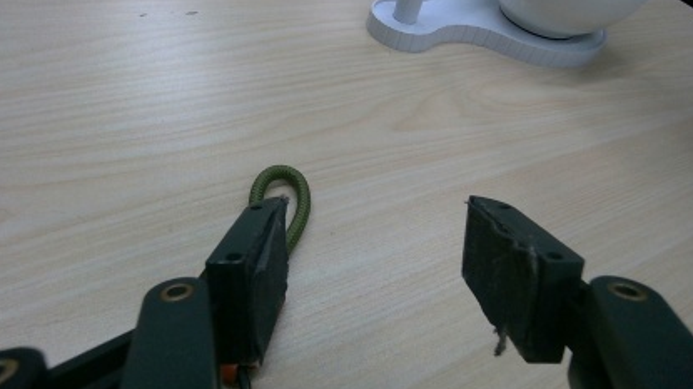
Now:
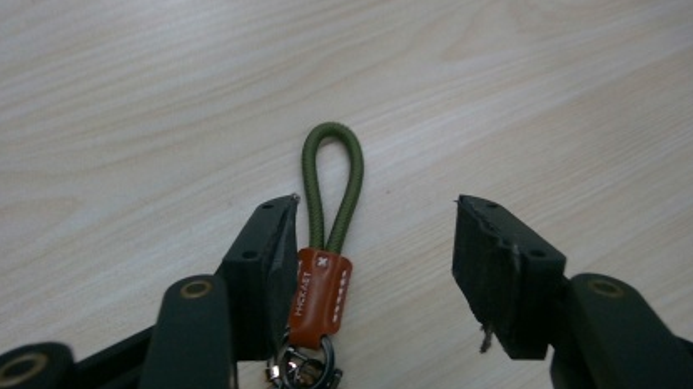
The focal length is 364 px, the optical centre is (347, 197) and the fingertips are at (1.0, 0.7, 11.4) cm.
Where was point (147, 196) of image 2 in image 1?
[86, 214]
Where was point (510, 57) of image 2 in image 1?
[454, 134]
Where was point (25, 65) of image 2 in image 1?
[4, 94]
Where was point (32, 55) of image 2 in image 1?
[14, 88]
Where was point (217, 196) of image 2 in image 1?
[160, 221]
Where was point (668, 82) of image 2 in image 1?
[592, 167]
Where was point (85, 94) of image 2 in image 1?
[54, 122]
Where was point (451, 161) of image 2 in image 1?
[397, 211]
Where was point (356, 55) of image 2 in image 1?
[315, 118]
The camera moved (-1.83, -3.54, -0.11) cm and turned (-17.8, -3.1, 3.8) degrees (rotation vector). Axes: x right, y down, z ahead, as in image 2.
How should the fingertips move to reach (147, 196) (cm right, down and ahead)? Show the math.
In image 1: (86, 214)
Lens distortion: small
Corrected for the turn = (86, 214) rotated by (17.8, 3.1, -3.8) degrees = (106, 117)
Parallax in y = 117 − 196 = -79 px
Pixels from centre = 117 − 197 = -80 px
Depth = (focal length × move down − pixels from centre × move ahead) / parallax = (364 × (-3.54) − (-80) × (-0.11)) / (-79) = (-1288.56 − 8.8) / (-79) = -1297.36 / (-79) = 16.4 cm
Right of the camera = (x − centre x) × depth / focal length = (147 − 347) × 16.4 / 364 = -9.0 cm
Down from the camera = (y − centre y) × depth / focal length = (196 − 197) × 16.4 / 364 = 0.0 cm
Offset = (right, down, depth) − fingertips = (-9.0, 0.0, 16.4) − (1.0, 0.7, 11.4) = (-10.0, -0.7, 5.0) cm
If I closed now, would that point be between the fingertips? no
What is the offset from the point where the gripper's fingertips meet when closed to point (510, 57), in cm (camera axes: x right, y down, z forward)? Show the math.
In image 1: (454, 134)
Lens distortion: small
Corrected for the turn = (454, 134) rotated by (17.8, 3.1, -3.8) degrees = (481, -5)
Parallax in y = -5 − 57 = -62 px
Pixels from centre = -5 − 197 = -202 px
Depth = (focal length × move down − pixels from centre × move ahead) / parallax = (364 × (-3.54) − (-202) × (-0.11)) / (-62) = (-1288.56 − 22.22) / (-62) = -1310.78 / (-62) = 21.1 cm
Right of the camera = (x − centre x) × depth / focal length = (510 − 347) × 21.1 / 364 = 9.4 cm
Down from the camera = (y − centre y) × depth / focal length = (57 − 197) × 21.1 / 364 = -8.1 cm
Offset = (right, down, depth) − fingertips = (9.4, -8.1, 21.1) − (1.0, 0.7, 11.4) = (8.4, -8.8, 9.7) cm
If I closed now, would that point be between the fingertips? no
